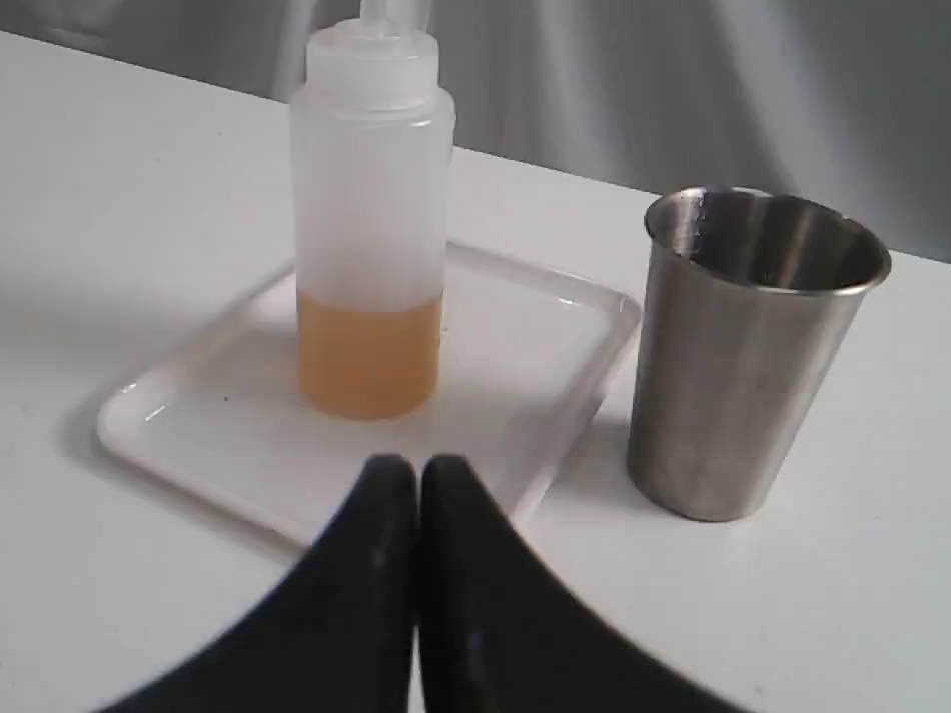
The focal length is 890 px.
Question: What is the longest dimension of the cup? Use millimeters.
Answer: approximately 135 mm

Question: gripper aperture needed for the cup? Use millimeters.
Answer: approximately 72 mm

Question: Depth reading at the tray? Use millimeters.
Answer: approximately 403 mm

Question: Find the depth of the bottle. Use millimeters.
Answer: approximately 340 mm

